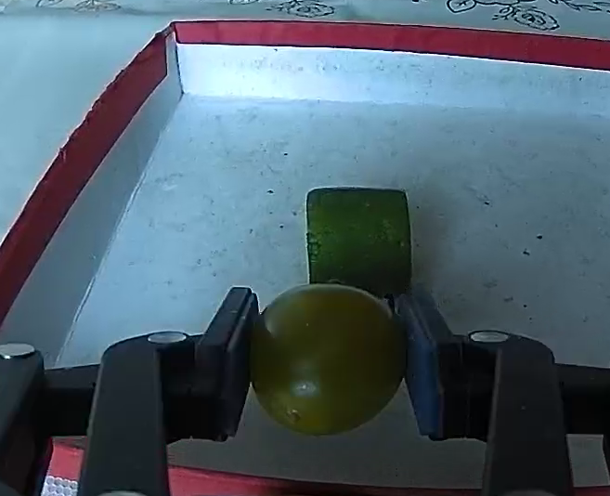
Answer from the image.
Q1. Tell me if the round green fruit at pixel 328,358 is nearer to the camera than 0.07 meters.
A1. Nope.

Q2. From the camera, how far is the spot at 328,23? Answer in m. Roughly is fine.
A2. 0.27 meters.

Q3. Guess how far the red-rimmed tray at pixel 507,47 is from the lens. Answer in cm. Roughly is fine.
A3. 26 centimeters.

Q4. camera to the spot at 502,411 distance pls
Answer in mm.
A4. 84 millimeters.

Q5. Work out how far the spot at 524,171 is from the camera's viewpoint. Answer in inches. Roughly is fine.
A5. 10 inches.

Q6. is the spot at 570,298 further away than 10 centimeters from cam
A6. Yep.

